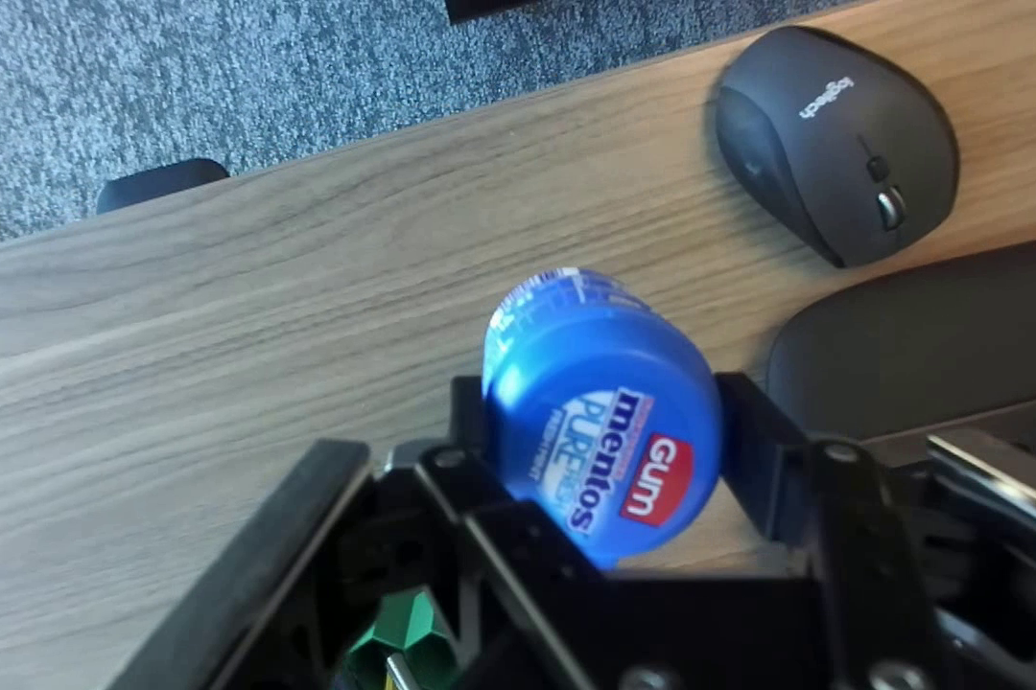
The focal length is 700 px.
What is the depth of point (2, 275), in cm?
32.0
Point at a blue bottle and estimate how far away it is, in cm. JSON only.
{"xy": [598, 381], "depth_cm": 14.4}
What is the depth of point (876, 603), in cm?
8.0
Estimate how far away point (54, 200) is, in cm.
106.0
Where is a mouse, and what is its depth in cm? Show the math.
Location: (832, 123)
Endpoints: (740, 54), (935, 227)
Apparent size = √((935 - 740)² + (227 - 54)²) = 261 px
Physical size ≈ 10.4 cm
Distance from the camera = focal length × physical size / apparent size = 700 × 10.4 / 261 = 27.9 cm
